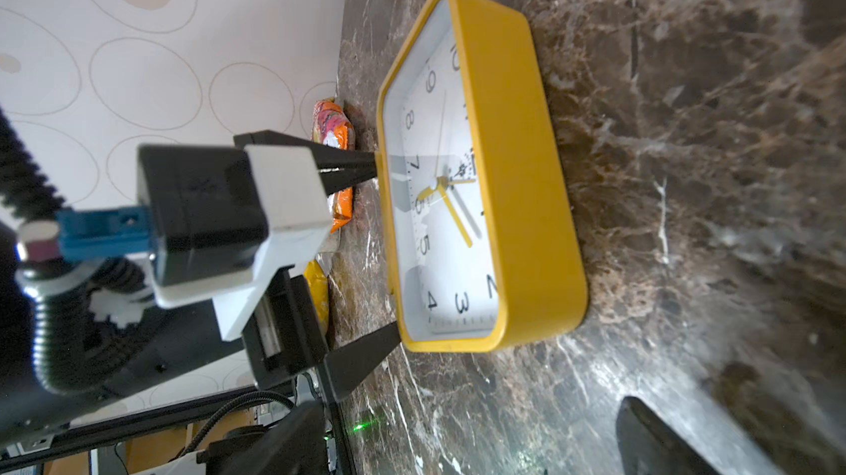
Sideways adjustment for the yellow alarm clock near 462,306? Just about 0.4 cm left.
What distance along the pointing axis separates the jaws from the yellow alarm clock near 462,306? About 6.1 cm along the axis.
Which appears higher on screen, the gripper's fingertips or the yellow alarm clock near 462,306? The yellow alarm clock near 462,306 is higher in the picture.
